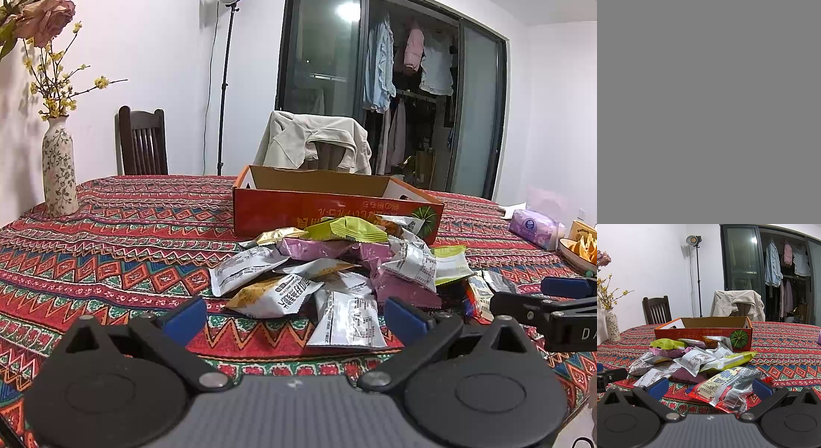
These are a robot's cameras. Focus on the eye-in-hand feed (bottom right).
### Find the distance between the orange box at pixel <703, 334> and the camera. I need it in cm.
38.6 centimeters

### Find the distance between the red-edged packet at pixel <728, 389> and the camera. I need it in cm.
16.7 centimeters

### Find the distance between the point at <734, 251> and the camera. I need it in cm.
183.4 centimeters

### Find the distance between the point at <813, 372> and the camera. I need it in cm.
22.6 centimeters

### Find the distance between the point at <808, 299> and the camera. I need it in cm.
285.3 centimeters

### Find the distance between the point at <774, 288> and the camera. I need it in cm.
280.1 centimeters

